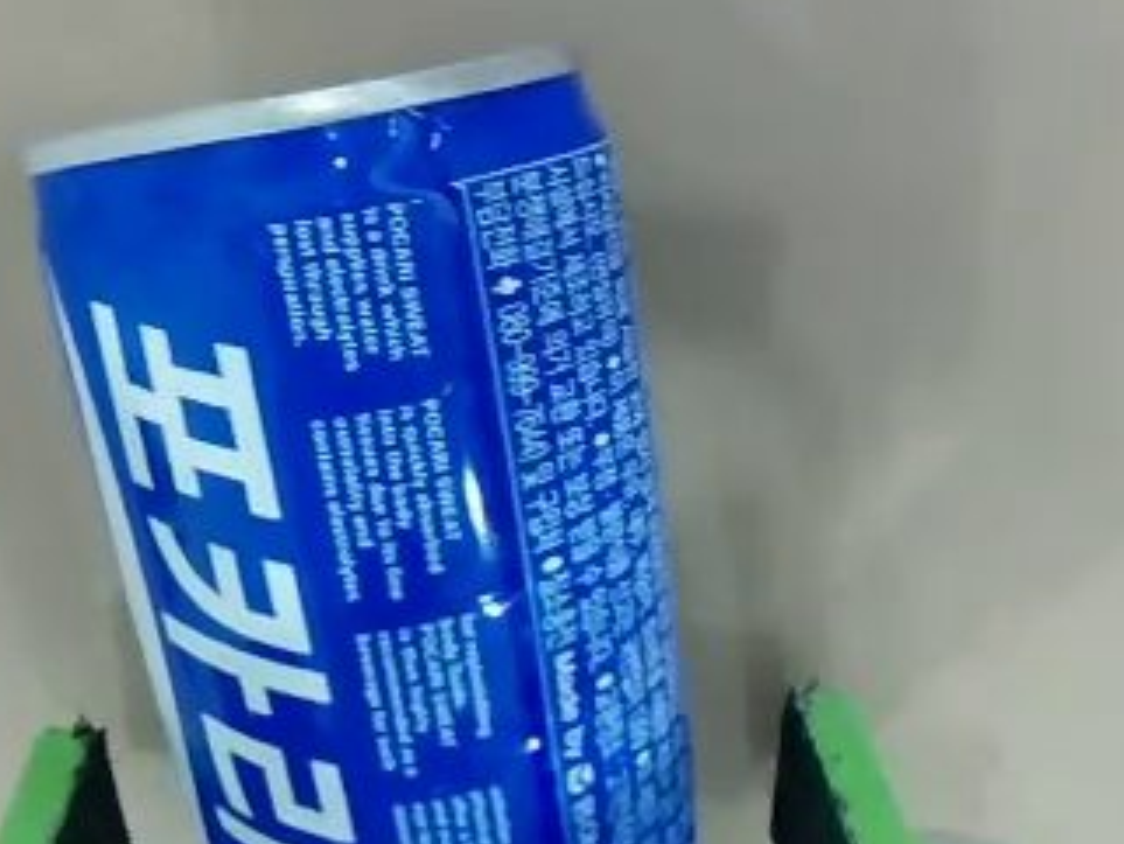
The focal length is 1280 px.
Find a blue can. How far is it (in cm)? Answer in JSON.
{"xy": [383, 537], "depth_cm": 9.8}
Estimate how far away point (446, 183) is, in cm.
9.4
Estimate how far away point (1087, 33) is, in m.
0.13
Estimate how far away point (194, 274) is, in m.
0.10
